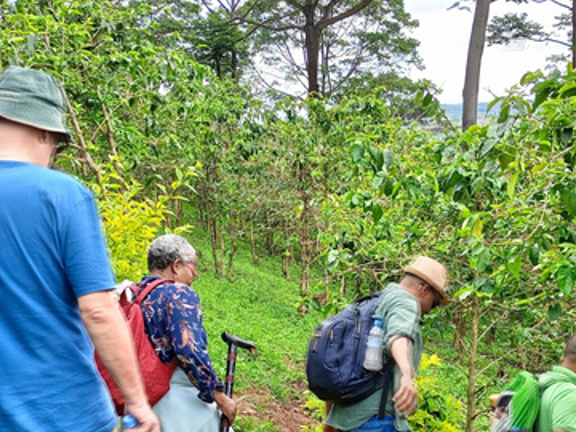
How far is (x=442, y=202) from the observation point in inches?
165

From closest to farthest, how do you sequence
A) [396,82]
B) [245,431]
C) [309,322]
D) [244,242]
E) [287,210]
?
[245,431], [309,322], [287,210], [244,242], [396,82]

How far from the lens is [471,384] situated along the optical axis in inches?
183

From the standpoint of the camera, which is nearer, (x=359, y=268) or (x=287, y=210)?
(x=359, y=268)

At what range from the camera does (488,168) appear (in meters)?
3.23

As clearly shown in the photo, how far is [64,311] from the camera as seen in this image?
2218mm

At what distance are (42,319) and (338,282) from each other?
3.91 metres

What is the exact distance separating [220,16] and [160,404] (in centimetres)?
1704

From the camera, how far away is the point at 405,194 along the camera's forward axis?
188 inches

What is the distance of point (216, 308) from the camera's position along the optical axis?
10938mm

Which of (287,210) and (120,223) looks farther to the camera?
(287,210)

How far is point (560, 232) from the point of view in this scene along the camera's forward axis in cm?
281

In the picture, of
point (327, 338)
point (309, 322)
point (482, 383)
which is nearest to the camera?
point (327, 338)

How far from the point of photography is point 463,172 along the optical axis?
3176mm

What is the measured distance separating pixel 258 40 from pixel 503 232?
2509cm

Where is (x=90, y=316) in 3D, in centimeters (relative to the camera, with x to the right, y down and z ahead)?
(-60, 31, 217)

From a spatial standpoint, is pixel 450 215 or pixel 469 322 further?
pixel 469 322

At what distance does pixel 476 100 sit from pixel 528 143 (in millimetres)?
9269

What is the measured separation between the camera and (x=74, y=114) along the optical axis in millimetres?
5040

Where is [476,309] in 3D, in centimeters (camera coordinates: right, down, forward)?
(121, 60, 433)

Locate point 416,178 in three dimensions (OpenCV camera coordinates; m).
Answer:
(0.81, -0.23, 4.27)

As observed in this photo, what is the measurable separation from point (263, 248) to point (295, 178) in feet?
29.4

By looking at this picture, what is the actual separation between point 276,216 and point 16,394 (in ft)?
46.8
